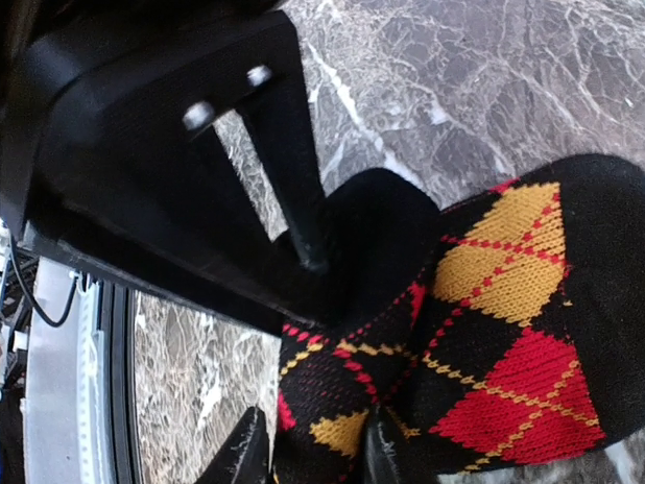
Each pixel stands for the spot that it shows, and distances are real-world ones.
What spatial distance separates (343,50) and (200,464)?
8.43 inches

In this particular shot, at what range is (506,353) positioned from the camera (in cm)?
7.3

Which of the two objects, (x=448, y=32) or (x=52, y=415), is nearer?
(x=448, y=32)

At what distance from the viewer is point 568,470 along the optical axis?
0.203ft

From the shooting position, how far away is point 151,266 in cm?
6.4

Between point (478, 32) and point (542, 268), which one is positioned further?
point (478, 32)

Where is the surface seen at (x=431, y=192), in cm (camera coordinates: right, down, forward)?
(3.6, -1.6, 11.2)

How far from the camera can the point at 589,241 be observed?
0.07 meters

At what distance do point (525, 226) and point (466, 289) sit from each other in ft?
0.07

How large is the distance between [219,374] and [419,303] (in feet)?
0.33

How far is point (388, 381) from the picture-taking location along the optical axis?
0.09 metres

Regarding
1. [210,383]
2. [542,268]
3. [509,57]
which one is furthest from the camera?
[210,383]

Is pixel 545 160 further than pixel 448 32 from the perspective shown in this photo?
No

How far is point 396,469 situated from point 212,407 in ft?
0.35

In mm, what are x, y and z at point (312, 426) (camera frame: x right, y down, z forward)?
(-2, 45, 79)

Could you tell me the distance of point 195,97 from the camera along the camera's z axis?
2.03 inches

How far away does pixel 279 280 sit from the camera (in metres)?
0.07

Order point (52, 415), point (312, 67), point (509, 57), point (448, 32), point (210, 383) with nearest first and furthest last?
point (509, 57) → point (448, 32) → point (210, 383) → point (312, 67) → point (52, 415)

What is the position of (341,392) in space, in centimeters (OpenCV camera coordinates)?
(0.5, 3.6, 8.1)

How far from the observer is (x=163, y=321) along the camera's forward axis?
0.623 ft

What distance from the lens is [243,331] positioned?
0.15 m

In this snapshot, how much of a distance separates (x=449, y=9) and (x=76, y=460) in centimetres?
41.9
